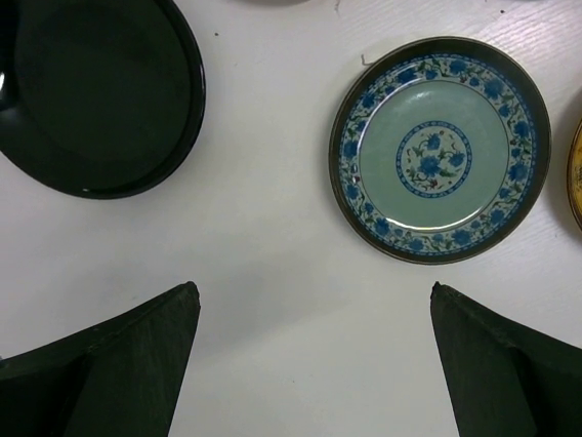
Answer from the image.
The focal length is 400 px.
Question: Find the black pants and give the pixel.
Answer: Not in the image

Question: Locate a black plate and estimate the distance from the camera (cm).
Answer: (98,95), 26.1 centimetres

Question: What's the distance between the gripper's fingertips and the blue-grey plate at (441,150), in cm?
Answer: 17.7 centimetres

